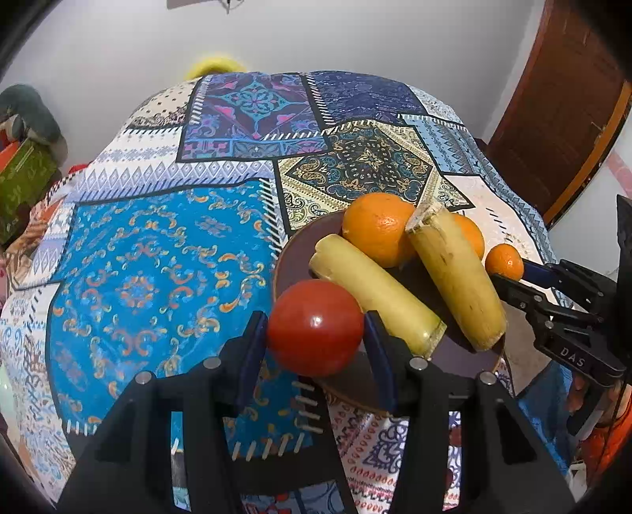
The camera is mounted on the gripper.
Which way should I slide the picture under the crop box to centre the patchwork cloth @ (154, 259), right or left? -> right
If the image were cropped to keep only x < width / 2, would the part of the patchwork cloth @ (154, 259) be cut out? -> no
